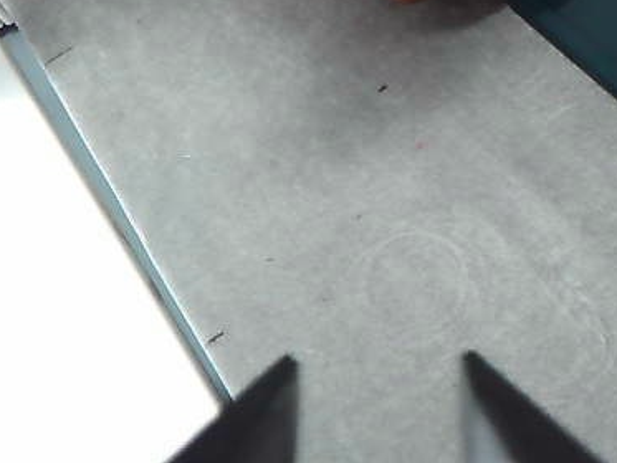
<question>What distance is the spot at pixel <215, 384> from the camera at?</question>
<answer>36.6 centimeters</answer>
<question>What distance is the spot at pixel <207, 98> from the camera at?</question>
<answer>43.4 centimeters</answer>
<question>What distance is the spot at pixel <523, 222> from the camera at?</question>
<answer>34.9 centimeters</answer>
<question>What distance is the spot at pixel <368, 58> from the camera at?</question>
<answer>41.4 centimeters</answer>
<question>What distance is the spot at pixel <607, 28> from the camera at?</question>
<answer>37.4 centimeters</answer>
